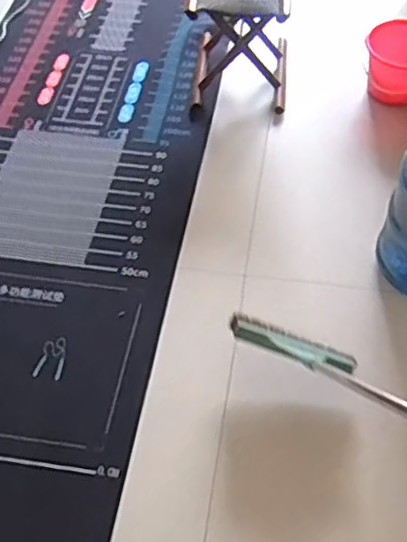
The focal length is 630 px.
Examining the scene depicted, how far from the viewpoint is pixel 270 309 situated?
1523mm

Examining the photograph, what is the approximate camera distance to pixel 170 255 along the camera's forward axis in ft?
5.317

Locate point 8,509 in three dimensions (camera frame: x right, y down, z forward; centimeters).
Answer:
(-39.6, 48.4, 132.8)

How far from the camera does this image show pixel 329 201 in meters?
1.792

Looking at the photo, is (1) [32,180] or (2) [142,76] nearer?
(1) [32,180]

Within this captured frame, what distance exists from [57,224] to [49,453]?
60.2 cm

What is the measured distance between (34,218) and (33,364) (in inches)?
16.61

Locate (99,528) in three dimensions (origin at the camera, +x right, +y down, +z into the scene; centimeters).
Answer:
(-20.7, 51.4, 129.3)

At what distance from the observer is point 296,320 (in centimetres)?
150.1

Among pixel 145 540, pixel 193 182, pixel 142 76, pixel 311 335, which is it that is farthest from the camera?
pixel 142 76

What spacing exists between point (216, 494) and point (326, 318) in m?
0.464

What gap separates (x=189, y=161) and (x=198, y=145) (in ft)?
0.191

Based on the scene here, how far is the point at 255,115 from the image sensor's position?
5.964ft

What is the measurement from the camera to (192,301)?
1.574 m

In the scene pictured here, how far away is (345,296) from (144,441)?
56.2 centimetres

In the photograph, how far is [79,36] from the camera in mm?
2049

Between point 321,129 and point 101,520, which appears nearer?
point 101,520

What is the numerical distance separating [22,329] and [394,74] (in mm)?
1198

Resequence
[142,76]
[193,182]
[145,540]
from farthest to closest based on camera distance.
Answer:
[142,76], [193,182], [145,540]

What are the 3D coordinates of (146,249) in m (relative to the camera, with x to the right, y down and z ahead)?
(-0.144, -0.055, 1.623)

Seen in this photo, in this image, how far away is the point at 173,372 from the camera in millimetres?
1467

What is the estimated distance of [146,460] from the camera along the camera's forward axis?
1.358m

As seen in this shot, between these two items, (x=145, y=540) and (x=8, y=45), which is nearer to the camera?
(x=145, y=540)
